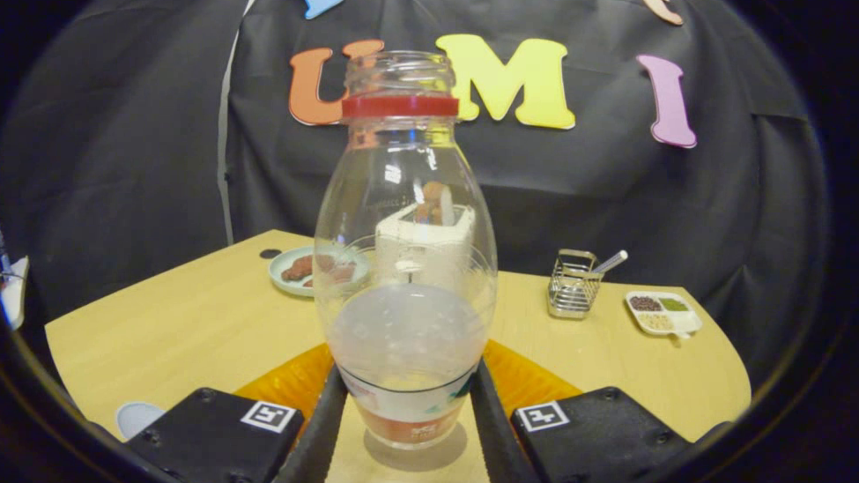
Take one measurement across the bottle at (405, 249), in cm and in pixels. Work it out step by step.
Physical size ≈ 5.6 cm
Endpoints: (314, 249), (495, 249)
Apparent size = 495 - 314 = 181 px
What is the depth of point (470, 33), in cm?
58.3
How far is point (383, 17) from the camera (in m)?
0.647
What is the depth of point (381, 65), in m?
0.070
